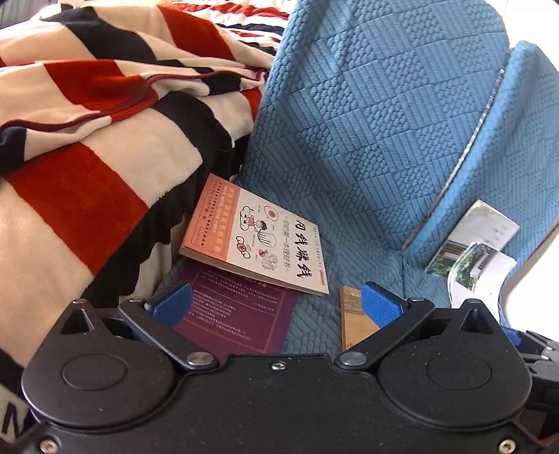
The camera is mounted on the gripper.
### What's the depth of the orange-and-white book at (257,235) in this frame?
Relative to the camera, the orange-and-white book at (257,235) sits at a depth of 14.5 in.

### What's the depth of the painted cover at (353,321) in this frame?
Relative to the camera, the painted cover at (353,321) sits at a depth of 13.4 in.

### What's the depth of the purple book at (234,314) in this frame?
Relative to the camera, the purple book at (234,314) sits at a depth of 12.0 in.

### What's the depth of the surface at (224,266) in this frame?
Relative to the camera, the surface at (224,266) sits at a depth of 12.6 in.

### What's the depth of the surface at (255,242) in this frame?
Relative to the camera, the surface at (255,242) sits at a depth of 14.0 in.

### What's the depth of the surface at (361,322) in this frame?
Relative to the camera, the surface at (361,322) sits at a depth of 13.5 in.

